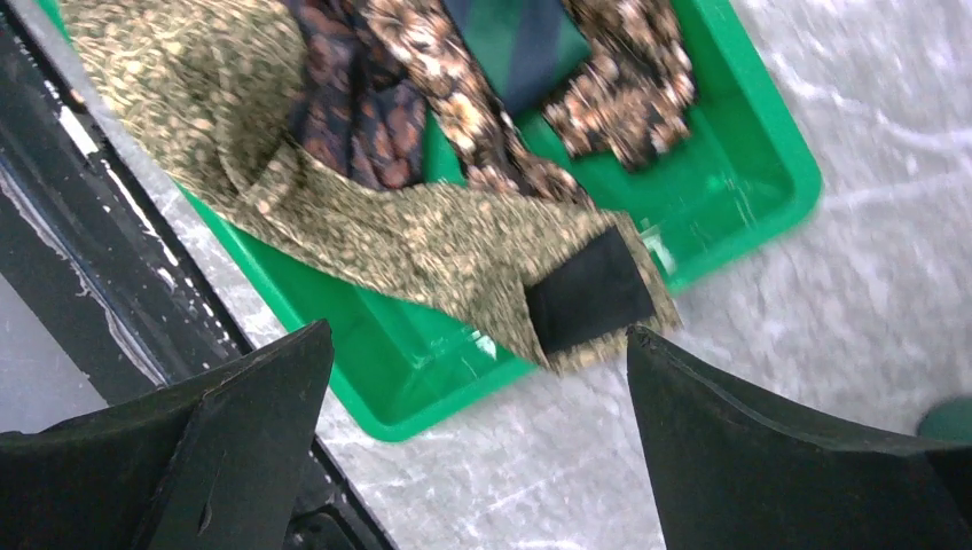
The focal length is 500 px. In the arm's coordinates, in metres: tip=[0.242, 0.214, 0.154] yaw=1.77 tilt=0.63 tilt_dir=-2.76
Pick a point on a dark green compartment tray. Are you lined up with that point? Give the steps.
Dark green compartment tray: pixel (730, 189)
Going straight down, the gripper lands at: (514, 253)
Gap right in the image ~ 0.112 m
Gap up in the image ~ 0.033 m
Image right, in the arm's axes = (cos(yaw), sin(yaw)) = (cos(1.77), sin(1.77)) = (-0.198, 0.980)
Image up, in the arm's axes = (-sin(yaw), cos(yaw)) = (-0.980, -0.198)
Move = gap right * image right + gap up * image up = 0.112 * (-0.198, 0.980) + 0.033 * (-0.980, -0.198) = (-0.055, 0.103) m
New position = tip + move = (0.242, 0.214) + (-0.055, 0.103) = (0.187, 0.317) m
Distance to move = sqrt((-0.055)**2 + 0.103**2) = 0.117 m
Lined up (within 0.02 m)? 0.117 >= 0.02, so no
